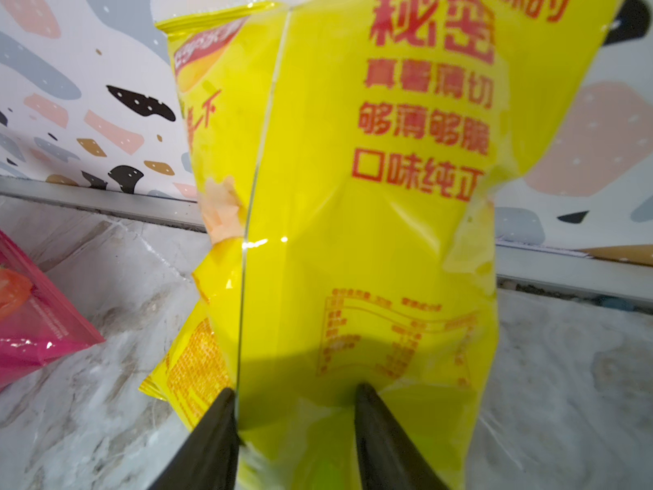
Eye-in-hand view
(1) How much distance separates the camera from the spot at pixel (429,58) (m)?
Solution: ~0.068 metres
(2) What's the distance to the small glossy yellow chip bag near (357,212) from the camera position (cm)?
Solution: ~7.1 centimetres
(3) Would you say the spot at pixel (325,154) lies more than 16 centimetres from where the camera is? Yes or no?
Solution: no
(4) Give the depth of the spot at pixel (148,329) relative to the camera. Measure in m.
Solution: ~0.175 metres
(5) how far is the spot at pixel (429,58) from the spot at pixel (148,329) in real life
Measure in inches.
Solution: ~8.0 inches
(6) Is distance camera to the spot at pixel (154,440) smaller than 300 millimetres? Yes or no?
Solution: yes
